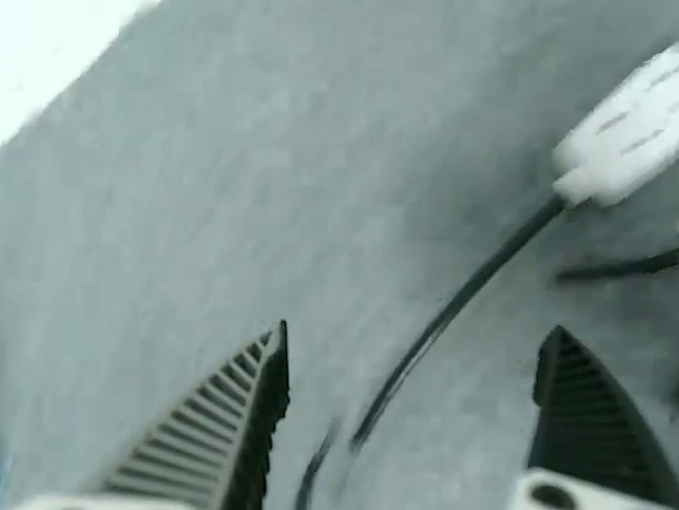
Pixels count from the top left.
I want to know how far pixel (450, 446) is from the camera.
8.0 inches

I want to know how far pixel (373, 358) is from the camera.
8.7 inches

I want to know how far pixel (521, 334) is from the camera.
7.8 inches

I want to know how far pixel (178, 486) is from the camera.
3.1 inches

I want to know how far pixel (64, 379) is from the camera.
11.3 inches

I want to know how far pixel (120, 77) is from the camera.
12.2 inches

